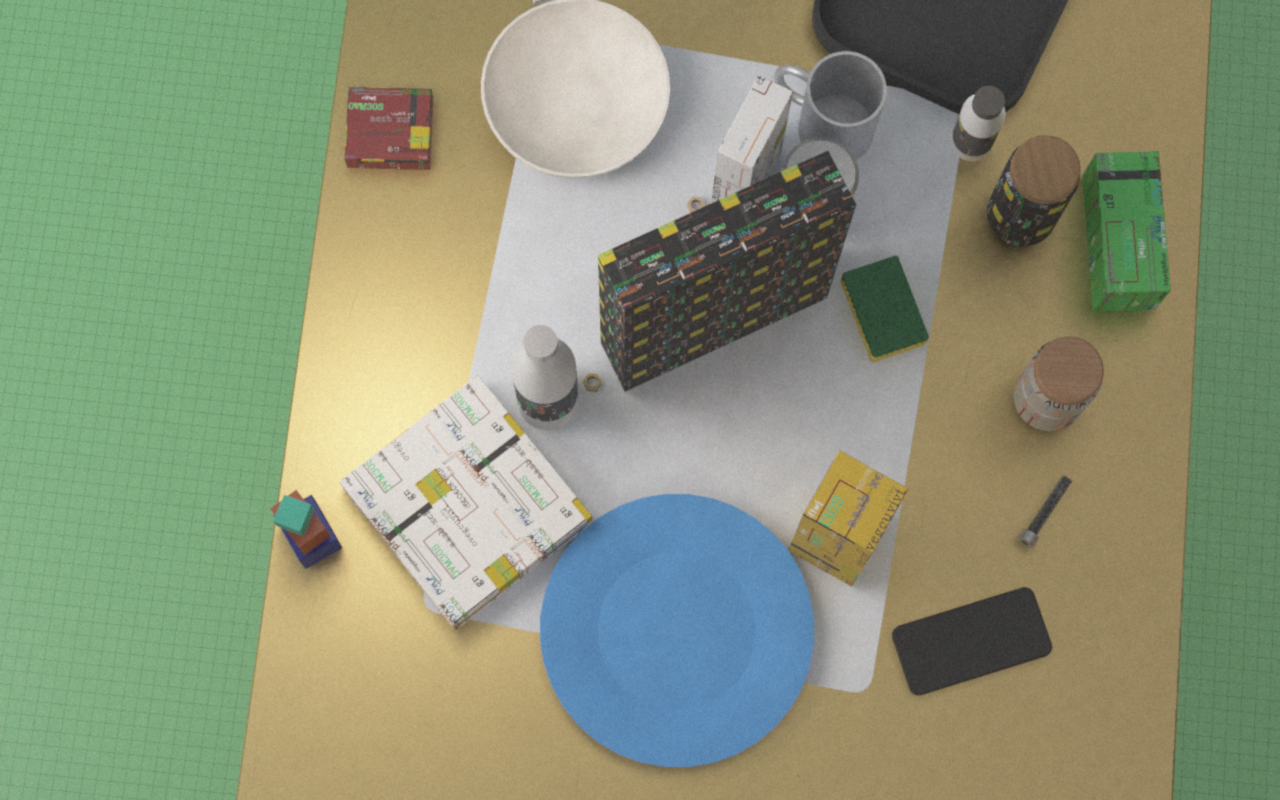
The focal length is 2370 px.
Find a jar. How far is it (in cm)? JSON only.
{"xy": [1058, 383], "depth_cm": 221.4}
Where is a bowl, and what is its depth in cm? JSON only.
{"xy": [575, 88], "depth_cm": 239.8}
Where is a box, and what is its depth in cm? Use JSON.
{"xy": [389, 128], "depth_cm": 236.2}
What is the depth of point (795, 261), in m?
2.151
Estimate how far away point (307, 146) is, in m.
3.118
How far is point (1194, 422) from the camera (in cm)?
304.2
